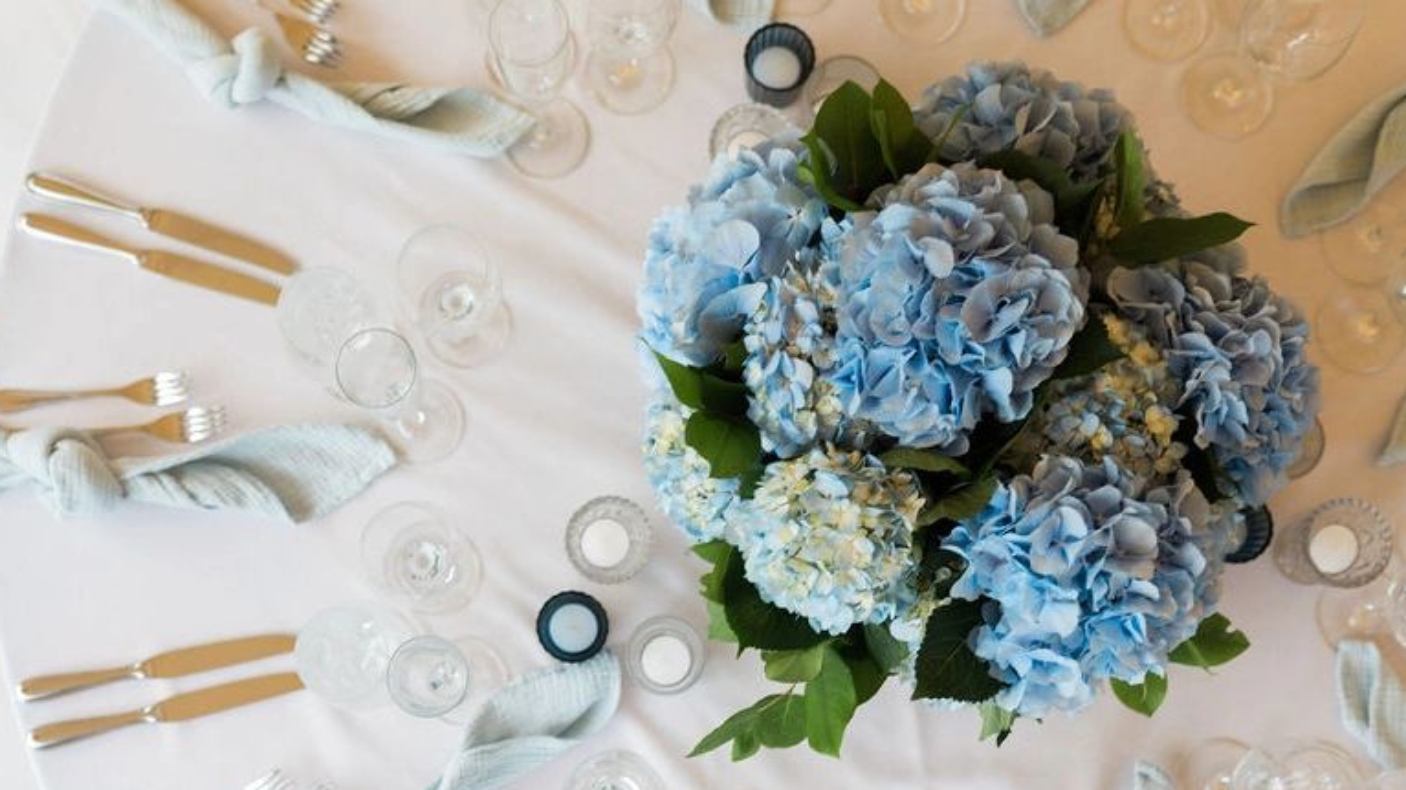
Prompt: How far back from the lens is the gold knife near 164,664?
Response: The depth of the gold knife near 164,664 is 1.43m.

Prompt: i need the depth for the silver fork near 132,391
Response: In camera coordinates, the silver fork near 132,391 has a depth of 1.44m.

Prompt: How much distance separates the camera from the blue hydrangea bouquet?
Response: The distance between the lens and the blue hydrangea bouquet is 1.05m.

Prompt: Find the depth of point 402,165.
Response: In this image, the depth of point 402,165 is roughly 1.44m.

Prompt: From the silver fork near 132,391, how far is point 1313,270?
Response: Measured point to point, the silver fork near 132,391 and point 1313,270 are 0.94m apart.

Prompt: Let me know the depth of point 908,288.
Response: Point 908,288 appears at a camera distance of 1.04m.

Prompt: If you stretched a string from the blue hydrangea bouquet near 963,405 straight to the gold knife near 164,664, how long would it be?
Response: Going straight from the blue hydrangea bouquet near 963,405 to the gold knife near 164,664 covers 0.69m.

